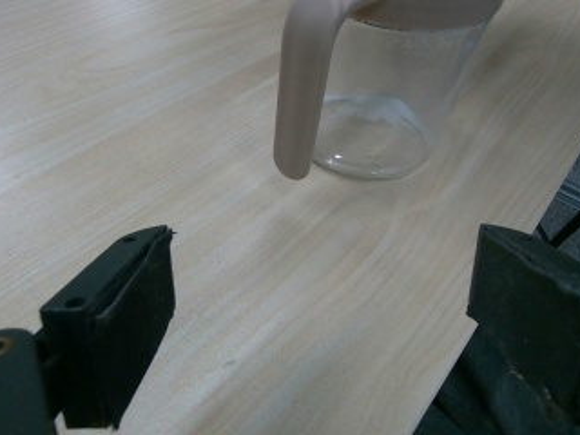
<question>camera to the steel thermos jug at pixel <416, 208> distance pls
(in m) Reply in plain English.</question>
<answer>The camera can't see the steel thermos jug from here.</answer>
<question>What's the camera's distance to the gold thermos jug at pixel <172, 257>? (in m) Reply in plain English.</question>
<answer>I can't see the gold thermos jug here.</answer>
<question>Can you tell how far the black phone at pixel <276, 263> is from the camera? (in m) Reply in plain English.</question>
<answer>There isn't a black phone in this view.</answer>
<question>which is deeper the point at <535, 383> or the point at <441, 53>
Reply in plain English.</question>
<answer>The point at <441, 53> is further.</answer>
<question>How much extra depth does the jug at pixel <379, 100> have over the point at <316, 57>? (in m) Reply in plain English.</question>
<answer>Depth difference is 0.038 metres.</answer>
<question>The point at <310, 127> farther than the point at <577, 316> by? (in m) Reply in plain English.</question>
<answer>By about 0.081 metres.</answer>
